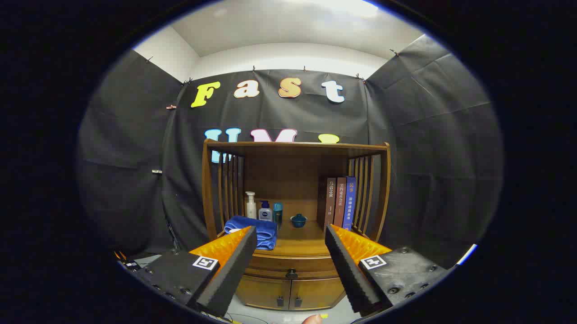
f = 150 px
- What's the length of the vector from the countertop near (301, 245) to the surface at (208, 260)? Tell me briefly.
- It comes to 0.467m.
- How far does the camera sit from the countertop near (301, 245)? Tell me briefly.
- Its depth is about 0.450m.
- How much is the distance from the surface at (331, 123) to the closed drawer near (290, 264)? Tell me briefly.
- Roughly 1.054m.
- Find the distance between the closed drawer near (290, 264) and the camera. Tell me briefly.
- It's 0.366m away.
